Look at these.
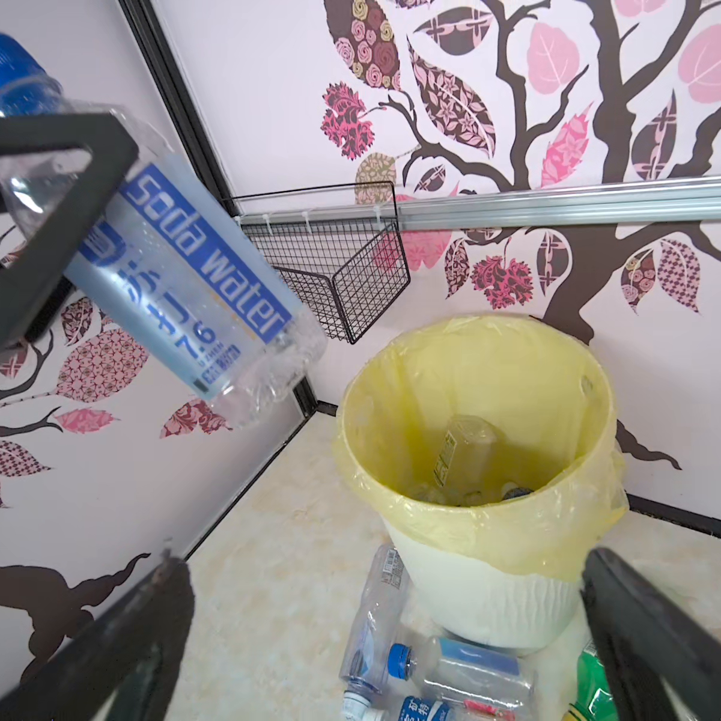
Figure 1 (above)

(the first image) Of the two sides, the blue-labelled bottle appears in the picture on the left.
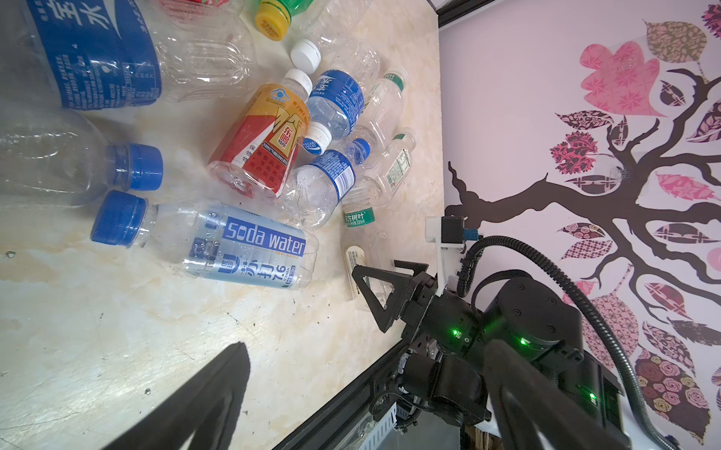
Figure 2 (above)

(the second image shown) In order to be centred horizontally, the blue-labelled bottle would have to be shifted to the right.
